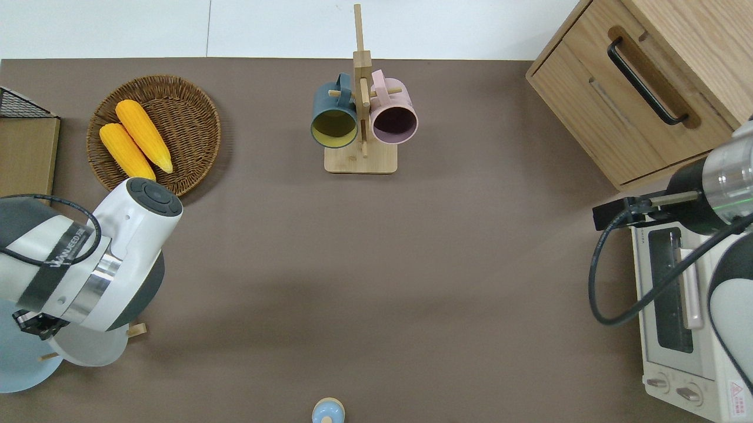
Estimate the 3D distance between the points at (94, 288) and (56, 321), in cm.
25.6
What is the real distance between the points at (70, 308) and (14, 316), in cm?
22.6
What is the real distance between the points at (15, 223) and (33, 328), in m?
0.271
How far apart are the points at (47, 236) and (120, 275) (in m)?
0.075
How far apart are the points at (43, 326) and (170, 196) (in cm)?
30.7
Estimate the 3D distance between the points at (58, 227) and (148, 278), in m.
0.099
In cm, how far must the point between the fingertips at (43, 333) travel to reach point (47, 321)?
5.1
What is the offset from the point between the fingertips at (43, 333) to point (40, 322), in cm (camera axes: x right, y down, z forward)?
3.0, -2.9, -4.3
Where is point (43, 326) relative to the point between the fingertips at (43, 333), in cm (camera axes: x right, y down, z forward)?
3.4, -2.4, -4.3
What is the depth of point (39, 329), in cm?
58.3
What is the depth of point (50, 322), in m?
0.596
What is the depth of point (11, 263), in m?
0.379
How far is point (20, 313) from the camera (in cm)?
55.2
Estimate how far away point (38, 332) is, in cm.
58.8
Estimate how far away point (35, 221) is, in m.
0.399
